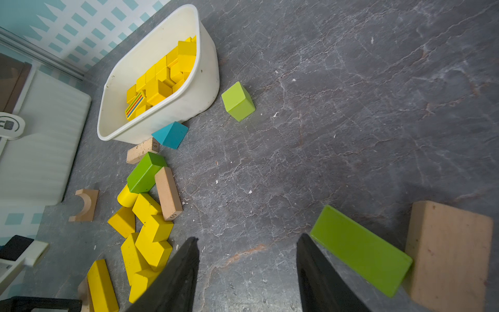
Input: Range to the green block at pixel (375,259)? Roughly is fine.
Output: 12 centimetres
Input: Quick one: lateral offset from the jaws to the green block at pixel (375,259)? Roughly is fine.
Output: 9 centimetres to the right
Input: In this picture, the green bar at pixel (141,181) is left of the gripper or right?
Output: left
Input: how far forward must the claw go to be level with the green bar at pixel (141,181)
Roughly is fine.
Output: 17 centimetres
Input: State the up/down offset of the green block at pixel (375,259) from the gripper's pointing line in the end effector's frame. Roughly is fine.
Output: 3 centimetres down
